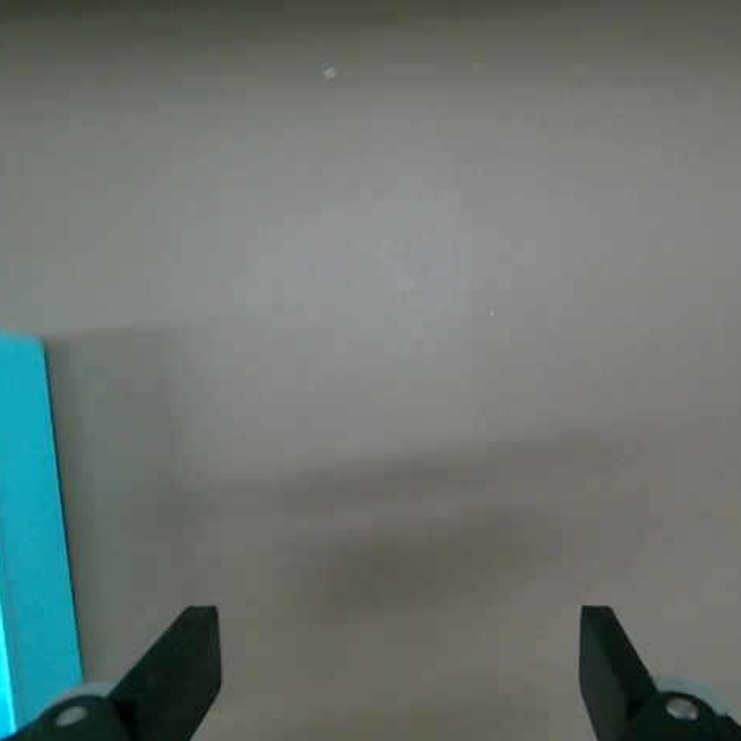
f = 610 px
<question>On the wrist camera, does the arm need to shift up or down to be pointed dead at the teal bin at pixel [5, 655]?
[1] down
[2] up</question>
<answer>[1]</answer>
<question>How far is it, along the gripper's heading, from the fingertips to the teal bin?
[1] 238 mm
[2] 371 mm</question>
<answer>[1]</answer>
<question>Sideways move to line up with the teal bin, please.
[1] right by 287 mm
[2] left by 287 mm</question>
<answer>[2]</answer>
